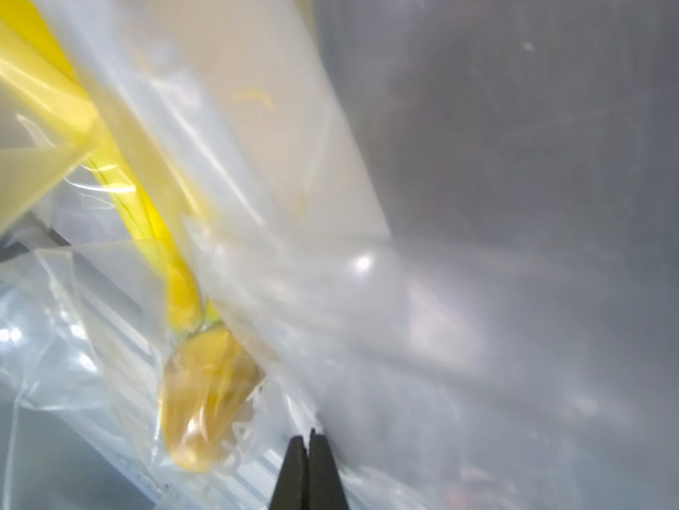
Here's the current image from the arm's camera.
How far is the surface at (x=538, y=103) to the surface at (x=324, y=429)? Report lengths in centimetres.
Around 16.5 cm, point to point.
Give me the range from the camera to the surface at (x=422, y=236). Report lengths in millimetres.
147 mm, roughly.
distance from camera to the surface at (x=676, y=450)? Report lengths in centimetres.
About 14.8 cm from the camera.
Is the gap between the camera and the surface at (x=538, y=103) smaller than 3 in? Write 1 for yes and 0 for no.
0
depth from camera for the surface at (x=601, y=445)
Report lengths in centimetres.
It's roughly 15.5 cm from the lens.
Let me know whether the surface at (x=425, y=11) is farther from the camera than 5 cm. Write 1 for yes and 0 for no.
1
